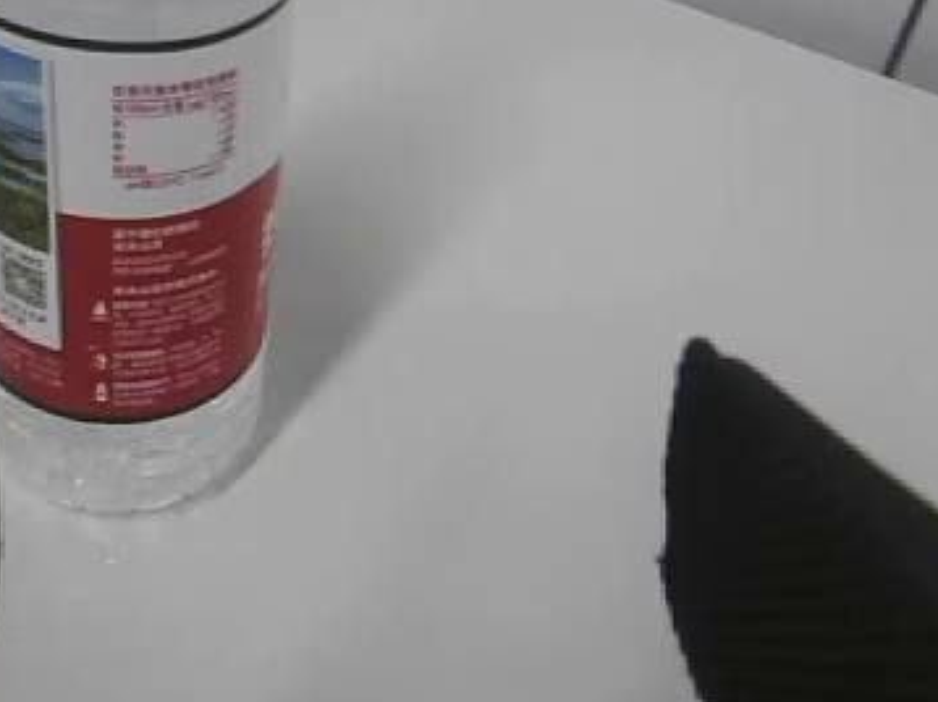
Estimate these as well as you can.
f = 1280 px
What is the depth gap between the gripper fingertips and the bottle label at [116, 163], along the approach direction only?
About 4.0 in along the axis.
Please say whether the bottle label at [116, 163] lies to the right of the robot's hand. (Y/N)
N
